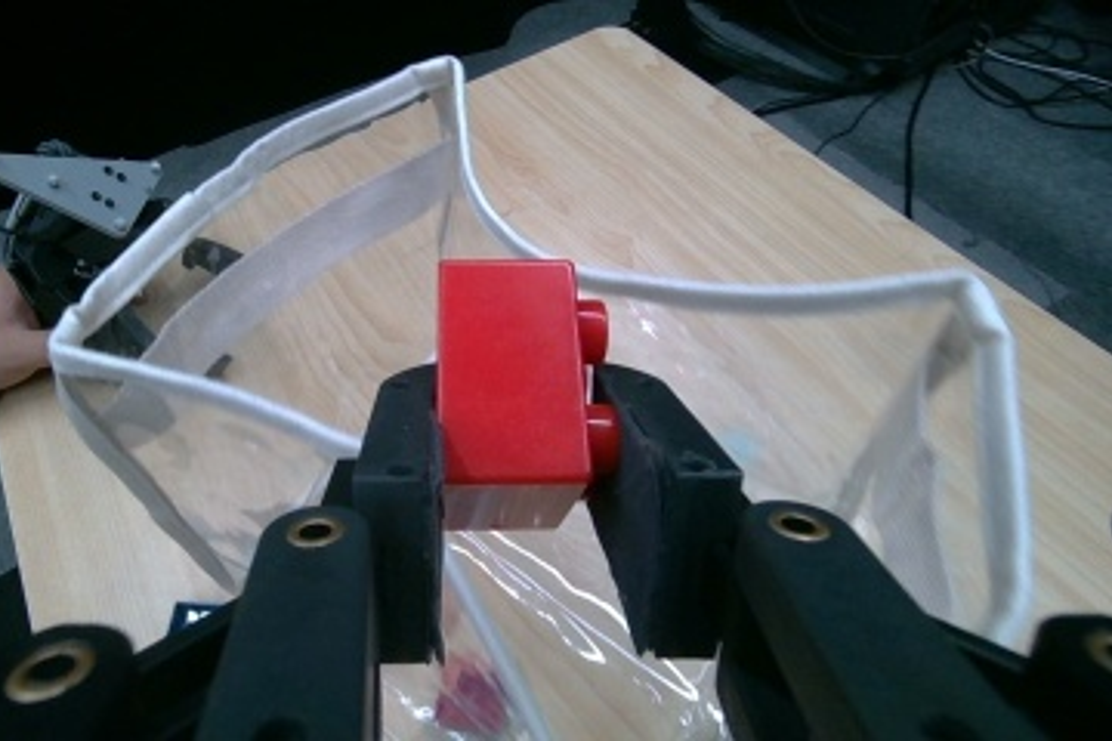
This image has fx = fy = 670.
Relative to the camera, the small red plastic building block at (529, 436) sits at a depth of 3.7 in.
The real-world length of the small red plastic building block at (529, 436) comes to approximately 1.7 in.
The small red plastic building block at (529, 436) measures 0.8 in across.
